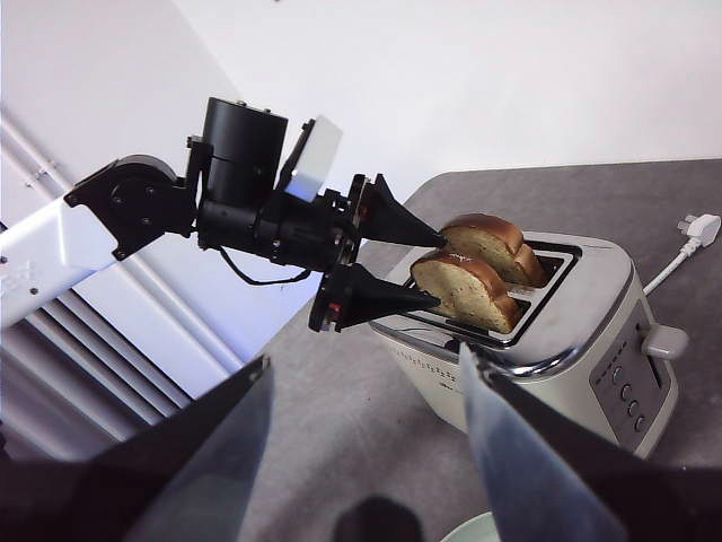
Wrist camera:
Prompt: After mirroring the image left-to-right, on which side of the gripper, left or right, would the bread at (x=469, y=288) sit?
Response: Left

Prompt: Facing the camera, which way do I nudge the bread at (x=469, y=288) so it gets nearer the toaster at (x=588, y=349), my right or left?
Response: Left

Prompt: Should the gripper head left in the camera's view if it wants to get sideways closer to the toaster at (x=588, y=349)?
Response: No

